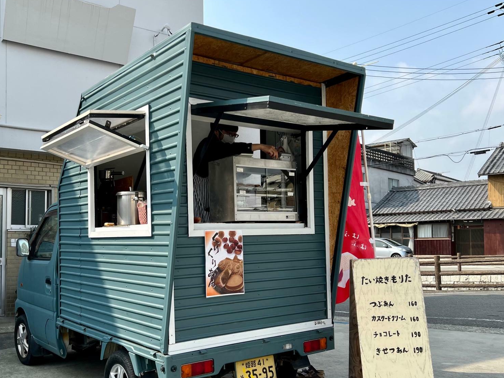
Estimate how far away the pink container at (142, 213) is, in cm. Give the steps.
Edge pixels: (141, 201), (142, 224)
True size ~ 18.7 cm
Size in pixels = sqrt((142 - 141)**2 + (224 - 201)**2) = 23 px
Focal length ~ 500 px
Distance from the camera = focal length * true size / size in pixels = 500 * 18.7 / 23 = 406.5 cm
